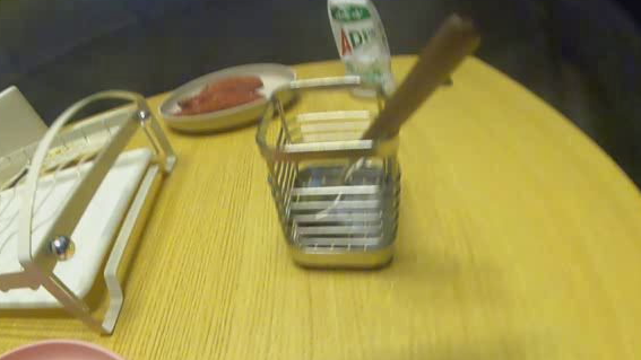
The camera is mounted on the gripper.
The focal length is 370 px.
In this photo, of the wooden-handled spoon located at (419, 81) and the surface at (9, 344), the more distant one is the surface at (9, 344).
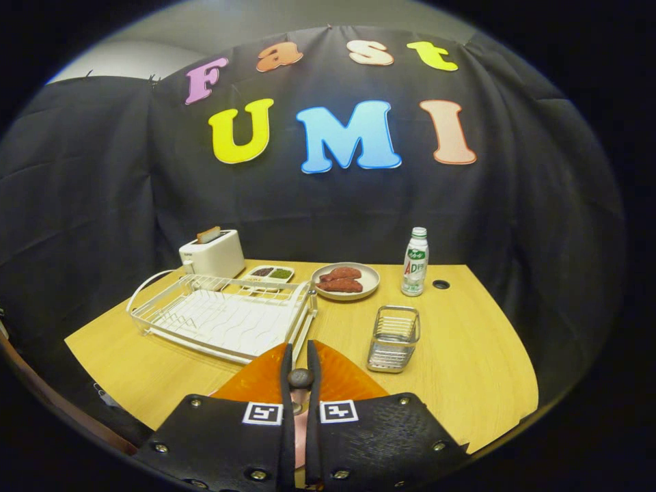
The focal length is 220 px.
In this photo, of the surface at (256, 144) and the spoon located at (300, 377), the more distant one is the surface at (256, 144).
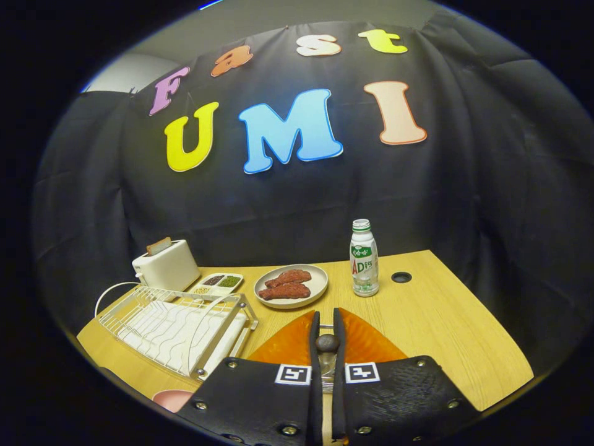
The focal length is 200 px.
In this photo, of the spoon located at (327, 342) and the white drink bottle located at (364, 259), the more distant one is the white drink bottle.
